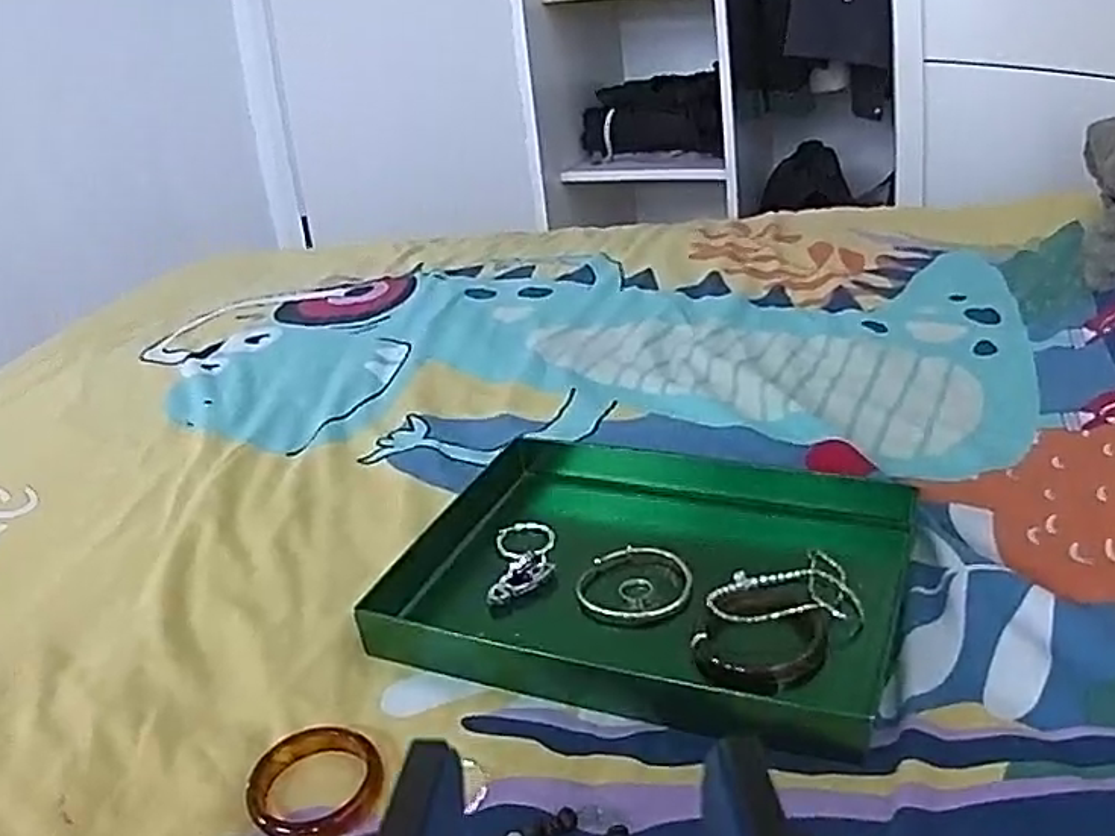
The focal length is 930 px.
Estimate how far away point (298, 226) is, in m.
2.69
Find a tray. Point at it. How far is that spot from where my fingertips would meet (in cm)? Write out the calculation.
Where the fingertips would meet: at (591, 773), depth: about 12.9 cm
Tray: at (628, 672), depth: about 46.7 cm
Ahead = object depth - fingertip depth = 46.7 - 12.9 = 33.8 cm
Right of the fingertips: about 2.2 cm
Down from the fingertips: about 4.2 cm
Distance = sqrt(ahead^2 + right^2 + down^2) = sqrt(33.8^2 + 2.2^2 + 4.2^2) = 34.1 cm
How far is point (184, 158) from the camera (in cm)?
231.3
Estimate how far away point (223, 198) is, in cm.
249.0
